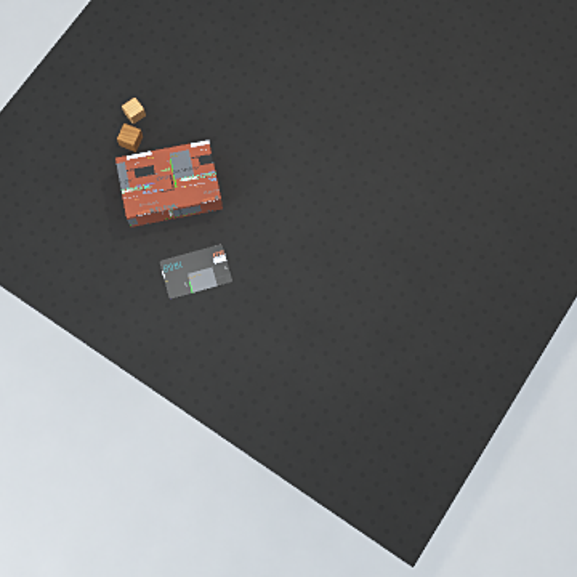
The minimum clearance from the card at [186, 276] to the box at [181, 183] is 1.9 inches.
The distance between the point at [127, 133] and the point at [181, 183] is 4.3 inches.
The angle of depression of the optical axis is 77°.
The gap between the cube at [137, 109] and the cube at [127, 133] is 0.5 inches.
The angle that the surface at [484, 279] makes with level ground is 0°.
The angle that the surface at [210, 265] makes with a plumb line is 90°.
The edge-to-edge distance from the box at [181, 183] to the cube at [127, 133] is 0.8 inches.
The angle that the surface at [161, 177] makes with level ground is 0°.
